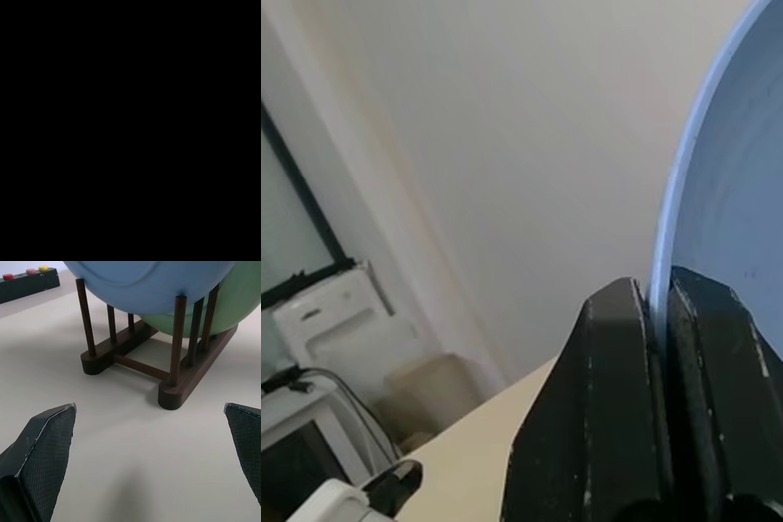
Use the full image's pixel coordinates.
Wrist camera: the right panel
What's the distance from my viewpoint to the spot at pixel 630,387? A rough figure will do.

Roughly 68 mm from the viewpoint.

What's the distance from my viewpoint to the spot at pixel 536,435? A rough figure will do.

Roughly 66 mm from the viewpoint.

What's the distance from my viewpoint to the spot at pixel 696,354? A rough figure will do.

Roughly 72 mm from the viewpoint.

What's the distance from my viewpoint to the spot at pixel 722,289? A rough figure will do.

Roughly 81 mm from the viewpoint.

